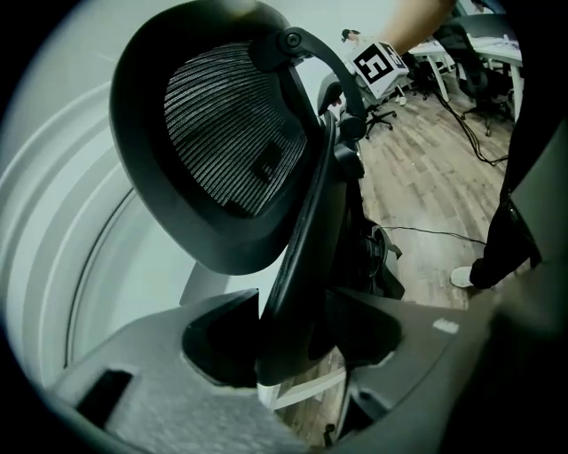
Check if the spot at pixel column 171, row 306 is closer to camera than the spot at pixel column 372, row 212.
yes
